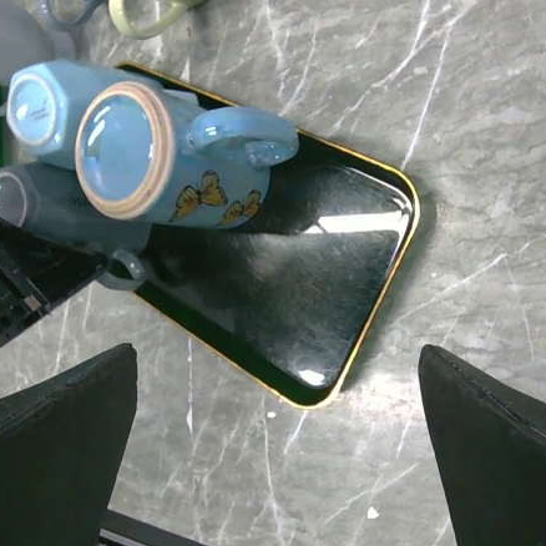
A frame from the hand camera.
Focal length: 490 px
right or left: where does the glossy ceramic mug located at (158, 158) have to go to get to the black tray located at (281, 292)?
Answer:
right
Looking at the frame, which way is the glossy ceramic mug located at (158, 158) from the black tray located at (281, 292), up or down?
Answer:
up
Is the glossy ceramic mug located at (158, 158) wider than a width of 10 cm? Answer yes or no.
Answer:
no
